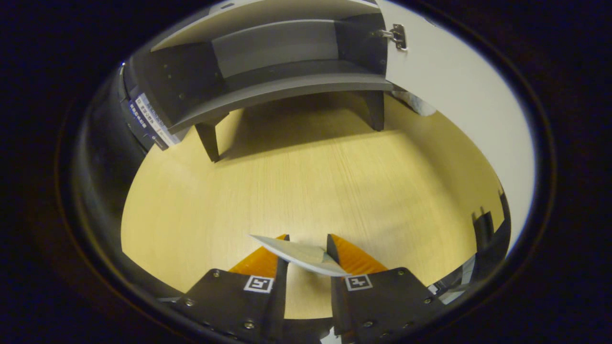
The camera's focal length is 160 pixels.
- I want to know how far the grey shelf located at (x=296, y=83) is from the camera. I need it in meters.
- approximately 0.177 meters
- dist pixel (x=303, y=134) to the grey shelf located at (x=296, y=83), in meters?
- approximately 0.119 meters
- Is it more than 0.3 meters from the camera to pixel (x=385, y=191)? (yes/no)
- no
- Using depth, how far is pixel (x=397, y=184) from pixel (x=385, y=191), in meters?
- approximately 0.026 meters
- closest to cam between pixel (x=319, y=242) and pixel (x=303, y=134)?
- pixel (x=319, y=242)
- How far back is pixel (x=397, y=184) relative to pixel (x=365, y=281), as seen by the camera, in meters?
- approximately 0.141 meters
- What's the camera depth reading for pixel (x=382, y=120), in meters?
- approximately 0.252 meters
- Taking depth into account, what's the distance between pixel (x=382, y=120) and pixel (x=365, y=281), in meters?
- approximately 0.286 meters
